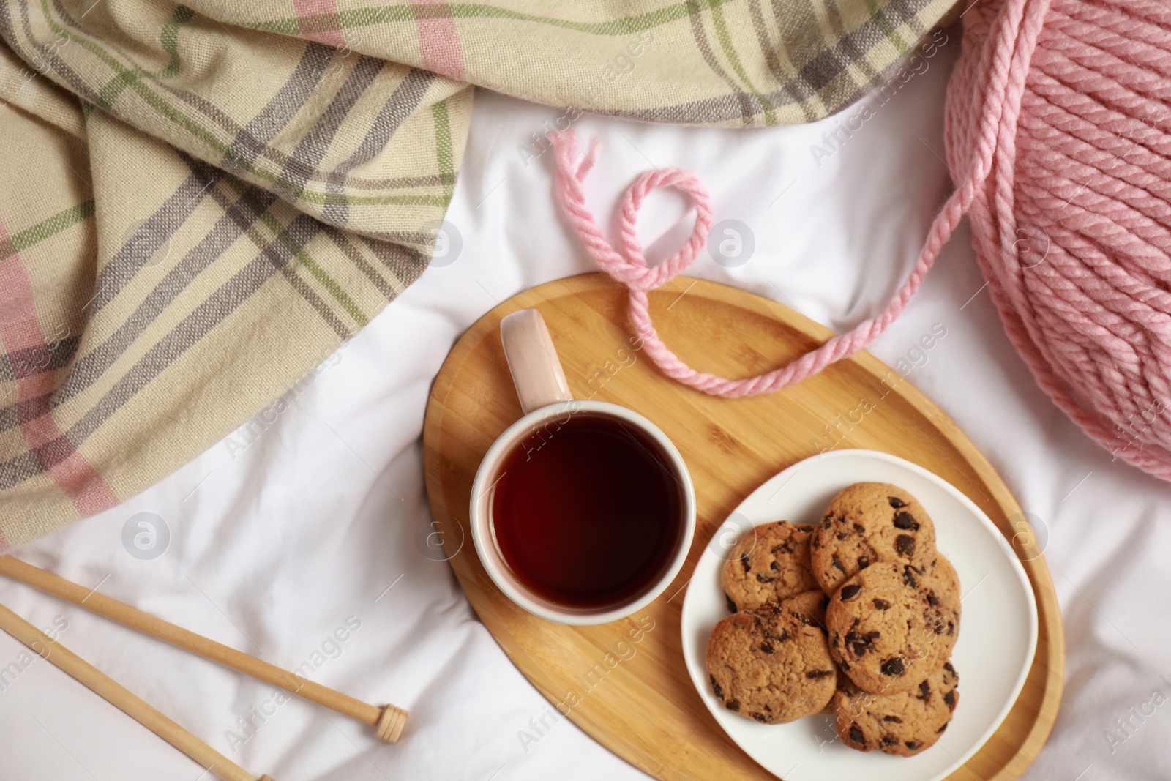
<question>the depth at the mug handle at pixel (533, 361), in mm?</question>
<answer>361 millimetres.</answer>
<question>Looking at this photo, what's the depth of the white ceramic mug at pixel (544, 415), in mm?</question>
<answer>349 millimetres.</answer>
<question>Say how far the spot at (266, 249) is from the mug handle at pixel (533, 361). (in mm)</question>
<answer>122 millimetres.</answer>
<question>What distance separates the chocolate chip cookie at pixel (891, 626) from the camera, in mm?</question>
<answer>360 millimetres.</answer>
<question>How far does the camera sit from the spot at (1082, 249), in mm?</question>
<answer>339 millimetres.</answer>
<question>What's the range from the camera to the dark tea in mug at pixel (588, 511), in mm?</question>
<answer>377 millimetres.</answer>
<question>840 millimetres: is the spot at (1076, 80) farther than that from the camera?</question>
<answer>Nope.</answer>
